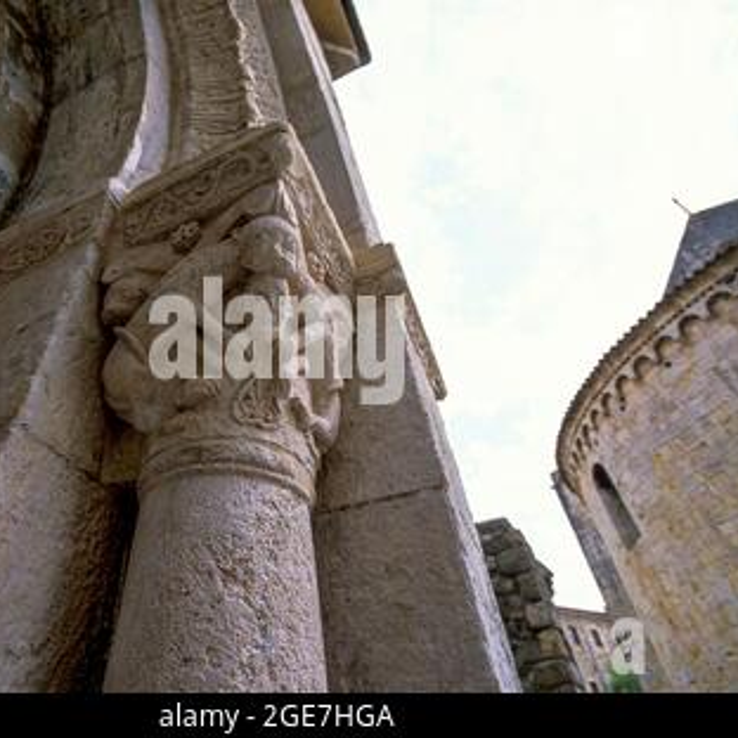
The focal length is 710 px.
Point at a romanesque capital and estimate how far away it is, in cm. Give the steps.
Location: (199, 277)
Edge pixels: (223, 467), (237, 140)
Apparent size = √((237 - 223)² + (467 - 140)²) = 327 px
Actual size ≈ 45.0 cm
Depth = focal length · actual size / apparent size = 710 · 45.0 / 327 = 97.7 cm
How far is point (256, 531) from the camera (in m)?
0.796
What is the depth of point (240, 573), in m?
0.759
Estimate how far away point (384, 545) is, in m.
0.928
